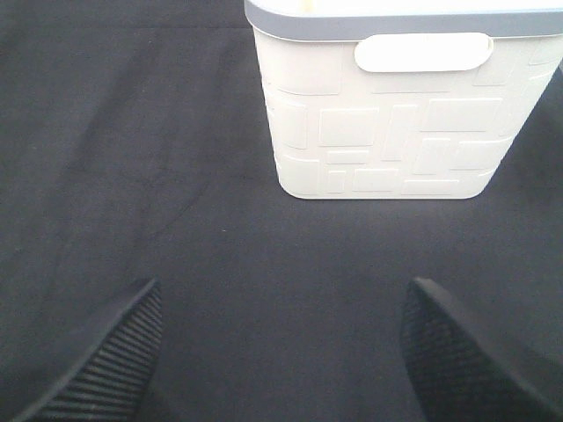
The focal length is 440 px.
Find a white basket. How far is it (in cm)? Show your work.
Position in the image: (387, 132)
Opposite edges: (265, 99), (538, 99)
Apparent size = 538 - 265 = 273 px
Real size ~ 22.3 cm
Depth = focal length * real size / apparent size = 440 * 22.3 / 273 = 35.9 cm
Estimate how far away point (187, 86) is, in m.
0.631
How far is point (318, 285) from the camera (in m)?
0.415
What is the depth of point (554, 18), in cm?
28.8
